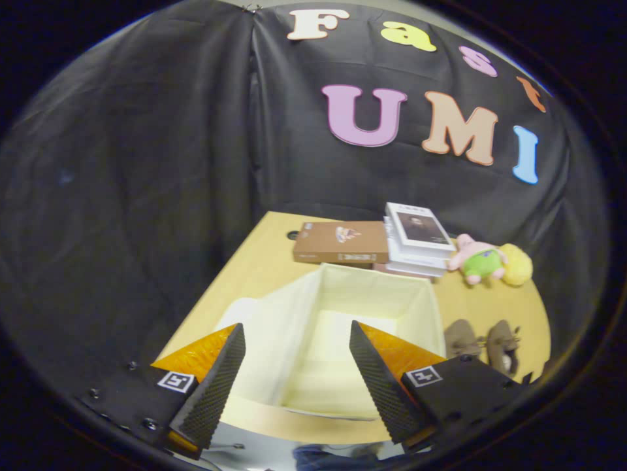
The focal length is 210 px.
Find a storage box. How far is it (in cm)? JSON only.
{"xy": [350, 241], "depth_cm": 60.4}
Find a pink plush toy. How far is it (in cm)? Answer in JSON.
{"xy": [481, 260], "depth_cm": 47.1}
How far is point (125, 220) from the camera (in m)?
0.423
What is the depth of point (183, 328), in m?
0.398
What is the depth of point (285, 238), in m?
0.746
